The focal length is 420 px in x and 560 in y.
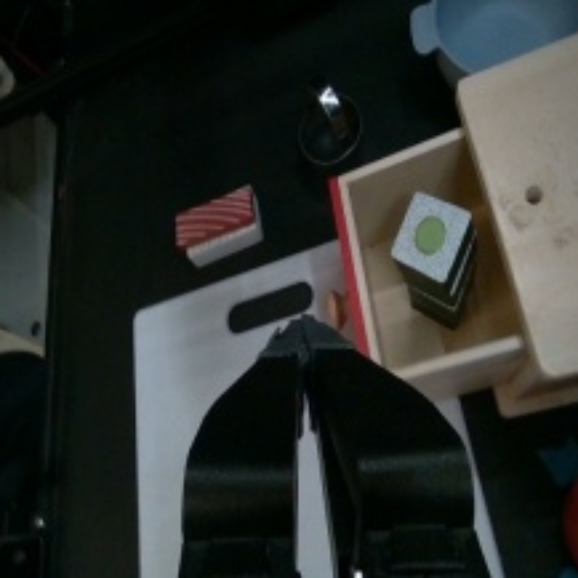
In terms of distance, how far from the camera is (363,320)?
25.9cm

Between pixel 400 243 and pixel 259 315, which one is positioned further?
pixel 259 315

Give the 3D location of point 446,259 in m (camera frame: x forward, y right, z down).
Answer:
(0.260, 0.097, -0.014)

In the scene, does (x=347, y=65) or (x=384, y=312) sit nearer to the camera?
(x=384, y=312)

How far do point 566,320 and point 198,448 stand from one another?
0.220 meters

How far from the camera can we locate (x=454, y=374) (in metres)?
0.261

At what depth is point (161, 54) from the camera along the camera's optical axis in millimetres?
509

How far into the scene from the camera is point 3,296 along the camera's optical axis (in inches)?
39.84

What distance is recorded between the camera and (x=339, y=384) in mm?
97

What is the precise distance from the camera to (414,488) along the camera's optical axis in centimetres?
7.1

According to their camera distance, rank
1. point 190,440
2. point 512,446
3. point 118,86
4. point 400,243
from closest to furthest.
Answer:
point 400,243 → point 512,446 → point 190,440 → point 118,86

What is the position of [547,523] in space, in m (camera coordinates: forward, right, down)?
(0.294, 0.181, 0.123)

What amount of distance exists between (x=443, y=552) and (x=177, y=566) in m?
0.323

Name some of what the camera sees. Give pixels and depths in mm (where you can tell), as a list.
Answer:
- red-topped toy food (219, 219): 387 mm
- toy sushi roll (432, 241): 265 mm
- round metal cutter (331, 129)

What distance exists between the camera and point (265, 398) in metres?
0.092

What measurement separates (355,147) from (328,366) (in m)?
0.321

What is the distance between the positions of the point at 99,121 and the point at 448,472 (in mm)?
533

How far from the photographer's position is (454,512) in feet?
0.234
